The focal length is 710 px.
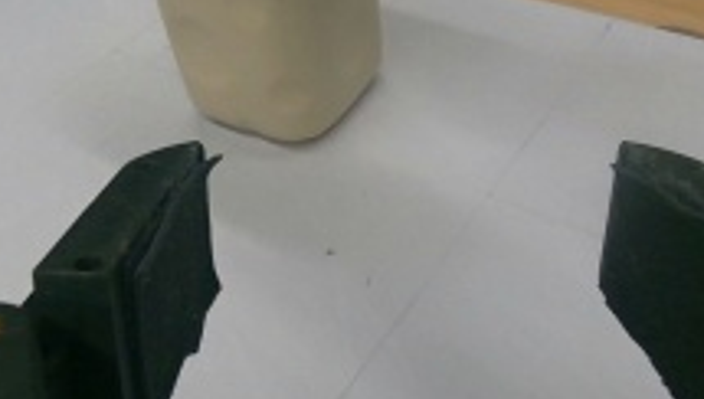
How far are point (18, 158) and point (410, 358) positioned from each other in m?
0.225

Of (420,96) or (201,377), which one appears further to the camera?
(420,96)

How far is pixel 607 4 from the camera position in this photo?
0.426 m

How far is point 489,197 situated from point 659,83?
0.114 meters

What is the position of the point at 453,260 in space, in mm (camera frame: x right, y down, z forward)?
(40, 24, 281)

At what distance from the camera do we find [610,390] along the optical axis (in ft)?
0.776

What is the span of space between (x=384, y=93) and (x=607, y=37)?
12.3 cm

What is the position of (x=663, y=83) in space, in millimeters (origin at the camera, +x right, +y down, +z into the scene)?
(150, -56, 341)

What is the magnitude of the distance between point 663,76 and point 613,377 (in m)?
0.171

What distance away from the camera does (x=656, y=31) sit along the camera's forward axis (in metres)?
0.371

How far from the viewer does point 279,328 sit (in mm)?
267

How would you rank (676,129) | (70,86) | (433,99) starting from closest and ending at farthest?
(676,129) → (433,99) → (70,86)

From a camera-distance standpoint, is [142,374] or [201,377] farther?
[201,377]

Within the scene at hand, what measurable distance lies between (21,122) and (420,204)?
0.717 ft

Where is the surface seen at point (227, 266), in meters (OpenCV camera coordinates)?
(-0.050, 0.027, 0.290)

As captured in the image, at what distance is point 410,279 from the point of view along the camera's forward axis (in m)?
0.276

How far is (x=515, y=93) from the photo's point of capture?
0.348m

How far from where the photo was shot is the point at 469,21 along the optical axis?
396 millimetres

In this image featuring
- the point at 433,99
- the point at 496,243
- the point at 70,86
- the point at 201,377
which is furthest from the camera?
the point at 70,86

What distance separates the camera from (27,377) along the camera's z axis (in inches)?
2.44

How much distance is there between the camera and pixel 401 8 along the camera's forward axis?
16.21 inches

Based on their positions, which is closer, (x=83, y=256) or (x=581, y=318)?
(x=83, y=256)

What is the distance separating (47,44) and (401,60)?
0.216 meters
